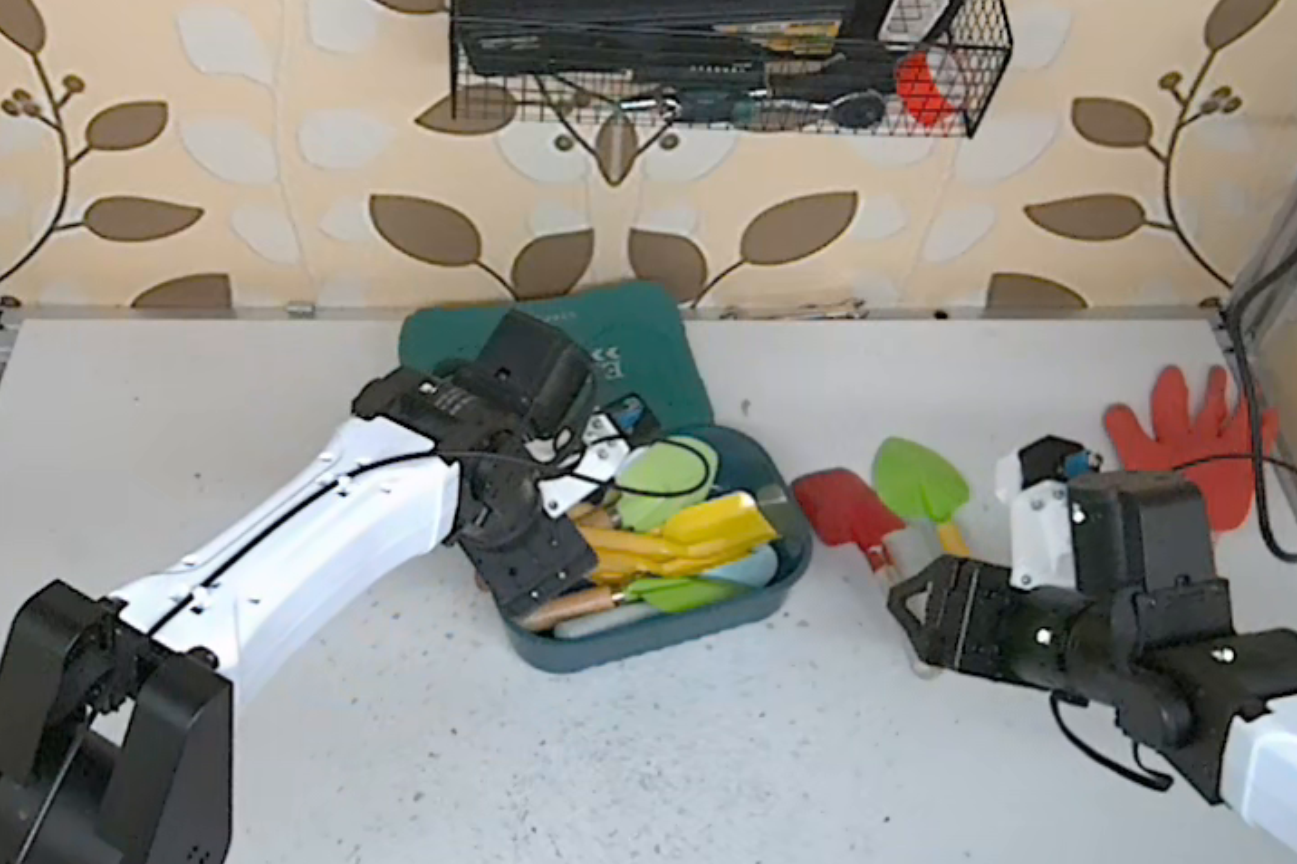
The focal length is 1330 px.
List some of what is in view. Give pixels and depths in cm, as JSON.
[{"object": "red toy shovel", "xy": [837, 504], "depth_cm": 108.8}, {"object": "green toy shovel", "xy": [922, 486], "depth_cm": 108.0}, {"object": "red rubber glove", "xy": [1180, 437], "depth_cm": 114.1}]
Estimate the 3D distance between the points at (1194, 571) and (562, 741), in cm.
45.8
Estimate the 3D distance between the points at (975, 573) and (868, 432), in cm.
38.8
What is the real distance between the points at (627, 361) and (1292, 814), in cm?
65.3
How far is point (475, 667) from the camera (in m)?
1.00
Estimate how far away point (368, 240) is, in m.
1.20
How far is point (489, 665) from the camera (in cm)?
100.0
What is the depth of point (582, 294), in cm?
124.1
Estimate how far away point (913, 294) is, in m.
1.25
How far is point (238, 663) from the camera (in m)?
0.52
